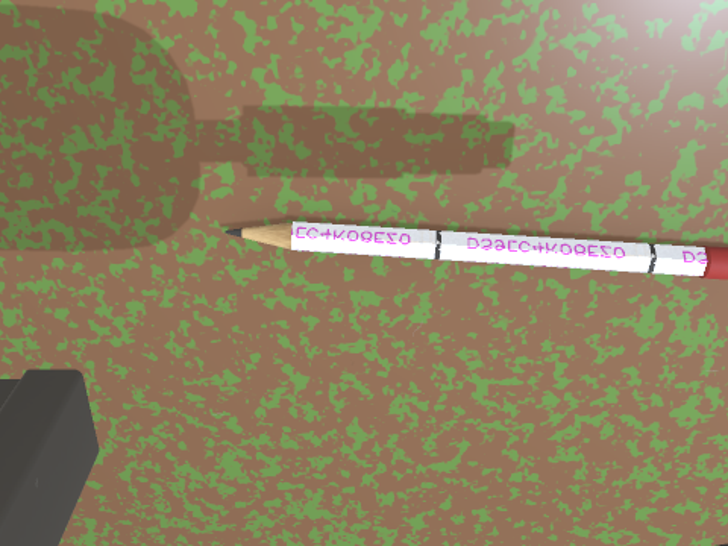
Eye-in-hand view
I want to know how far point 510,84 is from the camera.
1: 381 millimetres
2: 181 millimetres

2: 181 millimetres

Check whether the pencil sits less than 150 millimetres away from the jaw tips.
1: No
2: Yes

2: Yes

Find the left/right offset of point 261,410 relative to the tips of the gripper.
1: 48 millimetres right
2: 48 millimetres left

2: 48 millimetres left

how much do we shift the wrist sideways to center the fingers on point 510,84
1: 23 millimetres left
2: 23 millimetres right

2: 23 millimetres right

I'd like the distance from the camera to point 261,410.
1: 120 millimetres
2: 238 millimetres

2: 238 millimetres

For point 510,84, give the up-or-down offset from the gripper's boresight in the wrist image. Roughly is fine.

17 millimetres up

